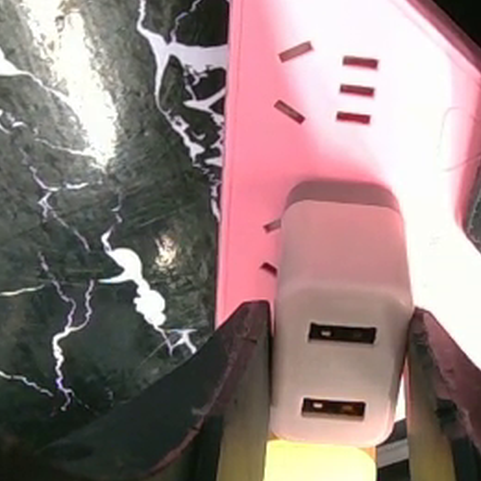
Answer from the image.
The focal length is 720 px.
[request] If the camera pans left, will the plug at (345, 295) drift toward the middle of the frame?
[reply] No
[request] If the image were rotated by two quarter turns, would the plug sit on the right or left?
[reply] Left
